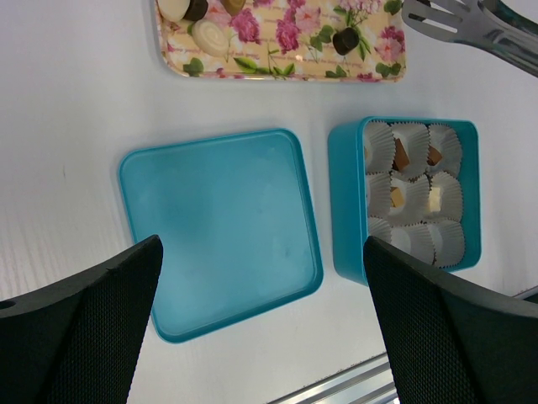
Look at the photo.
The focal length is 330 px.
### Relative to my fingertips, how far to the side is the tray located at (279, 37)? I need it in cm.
right: 1.6

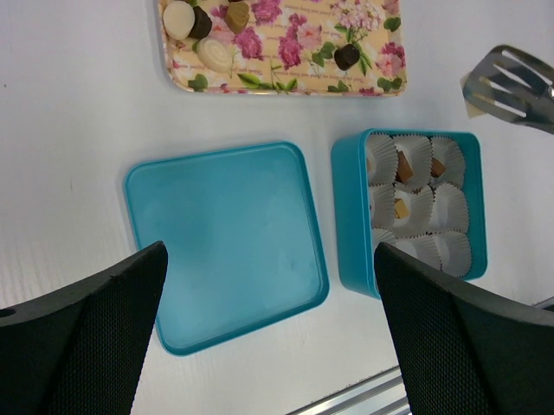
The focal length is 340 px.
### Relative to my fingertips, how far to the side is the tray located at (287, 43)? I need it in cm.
right: 1.7

